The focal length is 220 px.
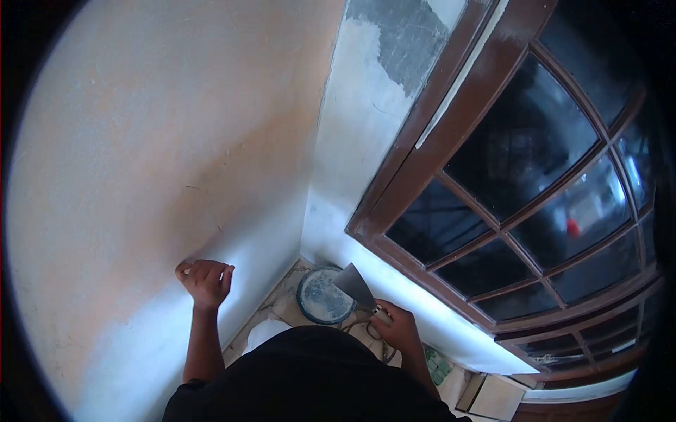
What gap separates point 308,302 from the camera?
102.1 centimetres

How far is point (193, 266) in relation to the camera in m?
0.341

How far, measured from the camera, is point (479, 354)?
35.41 inches

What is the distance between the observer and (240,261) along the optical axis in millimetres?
582

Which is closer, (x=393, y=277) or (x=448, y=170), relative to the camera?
(x=448, y=170)

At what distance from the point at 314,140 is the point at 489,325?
1000 mm

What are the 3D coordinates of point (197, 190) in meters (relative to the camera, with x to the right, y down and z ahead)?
(-0.218, -0.046, 0.282)

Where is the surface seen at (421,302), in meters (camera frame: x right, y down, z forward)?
(0.365, 0.366, 0.865)

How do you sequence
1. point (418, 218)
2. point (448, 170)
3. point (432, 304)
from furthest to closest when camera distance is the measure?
point (432, 304) → point (418, 218) → point (448, 170)

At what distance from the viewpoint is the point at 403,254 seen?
2.450ft

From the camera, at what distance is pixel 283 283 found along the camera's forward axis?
53.87 inches

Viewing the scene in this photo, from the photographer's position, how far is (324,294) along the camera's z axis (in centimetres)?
105.4

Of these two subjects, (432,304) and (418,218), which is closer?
(418,218)

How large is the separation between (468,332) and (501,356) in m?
0.331

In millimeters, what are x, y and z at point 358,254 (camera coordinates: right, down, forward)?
(83, 148, 916)

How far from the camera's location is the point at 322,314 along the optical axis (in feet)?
3.275

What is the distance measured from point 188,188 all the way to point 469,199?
0.546m

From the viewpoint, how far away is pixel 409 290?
857 mm

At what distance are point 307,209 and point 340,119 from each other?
478 millimetres

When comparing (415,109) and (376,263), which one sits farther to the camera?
(376,263)

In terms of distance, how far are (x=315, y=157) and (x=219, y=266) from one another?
405 mm

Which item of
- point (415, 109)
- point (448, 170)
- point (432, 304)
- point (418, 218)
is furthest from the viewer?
point (432, 304)

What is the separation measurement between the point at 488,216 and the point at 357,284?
351mm
